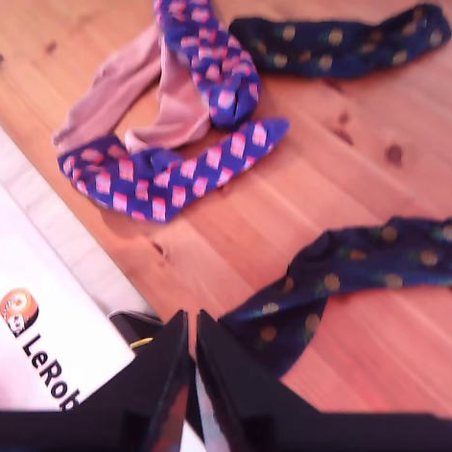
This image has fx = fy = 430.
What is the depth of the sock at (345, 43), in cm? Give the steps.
Physical size ≈ 22.6 cm
Endpoints: (249, 51), (450, 36)
Size in the image = √((450 - 249)² + (51 - 36)²) = 202 px
Depth = focal length · physical size / size in the image = 430 · 22.6 / 202 = 48.1 cm
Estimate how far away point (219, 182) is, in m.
0.463
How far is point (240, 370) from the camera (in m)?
0.093
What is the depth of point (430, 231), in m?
0.398
